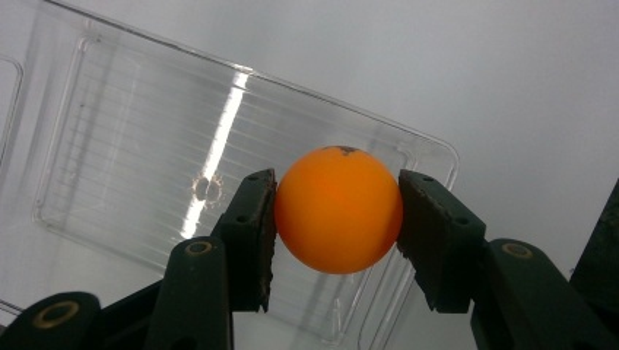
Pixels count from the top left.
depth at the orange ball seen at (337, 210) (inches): 3.0
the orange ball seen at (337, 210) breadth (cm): 3.5
